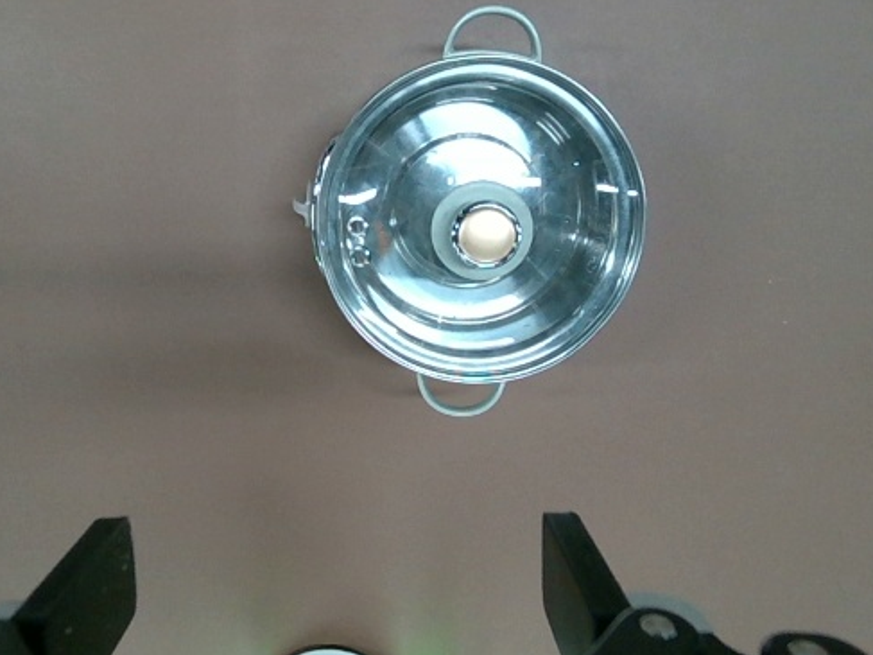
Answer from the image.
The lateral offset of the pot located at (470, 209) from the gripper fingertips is 7.1 centimetres to the right.
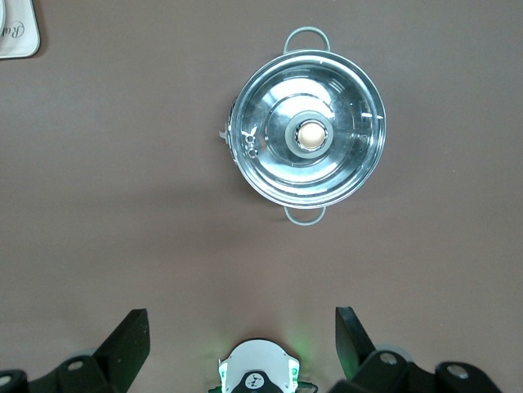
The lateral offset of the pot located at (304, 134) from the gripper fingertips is 7.0 centimetres to the right.
